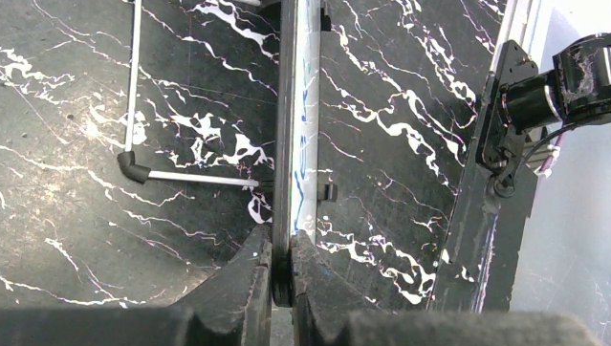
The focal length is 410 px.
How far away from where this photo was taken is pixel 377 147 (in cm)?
41.2

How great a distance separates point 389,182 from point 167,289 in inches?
9.17

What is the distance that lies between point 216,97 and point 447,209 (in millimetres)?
275

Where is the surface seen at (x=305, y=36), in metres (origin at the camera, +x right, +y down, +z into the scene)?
(0.000, -0.047, 0.145)

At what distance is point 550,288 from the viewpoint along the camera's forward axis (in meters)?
0.530

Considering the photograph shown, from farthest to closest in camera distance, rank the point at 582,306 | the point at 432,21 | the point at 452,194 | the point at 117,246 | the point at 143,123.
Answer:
the point at 582,306 > the point at 432,21 > the point at 452,194 > the point at 143,123 > the point at 117,246

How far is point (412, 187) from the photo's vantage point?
1.405ft

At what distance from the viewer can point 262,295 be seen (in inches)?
3.44

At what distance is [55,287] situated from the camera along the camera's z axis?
0.806ft

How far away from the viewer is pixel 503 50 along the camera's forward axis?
56.0 cm

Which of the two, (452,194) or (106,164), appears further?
(452,194)

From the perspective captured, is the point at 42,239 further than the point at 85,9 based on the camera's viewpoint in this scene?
No

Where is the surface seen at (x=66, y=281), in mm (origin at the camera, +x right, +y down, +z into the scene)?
(-150, 68, 249)

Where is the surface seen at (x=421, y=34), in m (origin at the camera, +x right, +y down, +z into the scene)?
(0.131, -0.157, 0.479)

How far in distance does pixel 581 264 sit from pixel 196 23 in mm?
588

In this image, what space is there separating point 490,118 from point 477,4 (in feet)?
0.526

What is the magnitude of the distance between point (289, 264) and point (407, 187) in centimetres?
32.2

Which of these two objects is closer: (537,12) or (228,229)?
(228,229)

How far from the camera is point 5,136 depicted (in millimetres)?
246

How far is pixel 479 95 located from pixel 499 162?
86 millimetres

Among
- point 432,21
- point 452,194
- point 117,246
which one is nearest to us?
point 117,246

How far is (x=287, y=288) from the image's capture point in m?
0.122

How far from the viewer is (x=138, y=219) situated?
280mm
